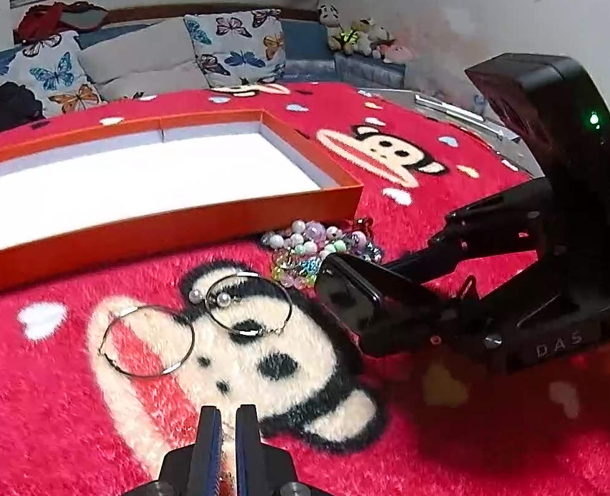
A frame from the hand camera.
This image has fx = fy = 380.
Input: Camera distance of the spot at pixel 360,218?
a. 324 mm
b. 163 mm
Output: a.
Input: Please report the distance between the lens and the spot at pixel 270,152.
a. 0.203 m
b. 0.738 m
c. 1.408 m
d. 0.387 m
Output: d.
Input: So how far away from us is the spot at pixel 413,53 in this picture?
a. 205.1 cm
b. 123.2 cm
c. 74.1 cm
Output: a.
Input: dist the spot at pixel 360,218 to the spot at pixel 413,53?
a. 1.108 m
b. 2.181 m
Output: b.
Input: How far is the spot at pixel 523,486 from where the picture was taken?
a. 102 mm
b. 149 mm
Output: b.
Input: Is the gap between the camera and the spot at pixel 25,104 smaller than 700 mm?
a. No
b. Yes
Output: a.
